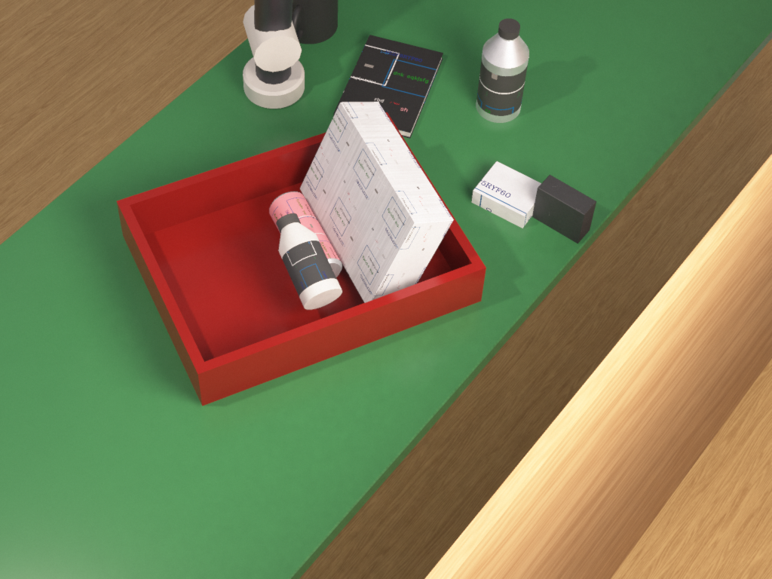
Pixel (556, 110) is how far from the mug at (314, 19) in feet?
1.3
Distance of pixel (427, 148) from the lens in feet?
6.8
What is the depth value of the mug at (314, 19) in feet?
7.1
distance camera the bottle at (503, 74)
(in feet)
6.7
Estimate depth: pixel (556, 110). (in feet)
7.0
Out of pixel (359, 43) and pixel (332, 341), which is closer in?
pixel (332, 341)
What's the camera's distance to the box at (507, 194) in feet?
6.6
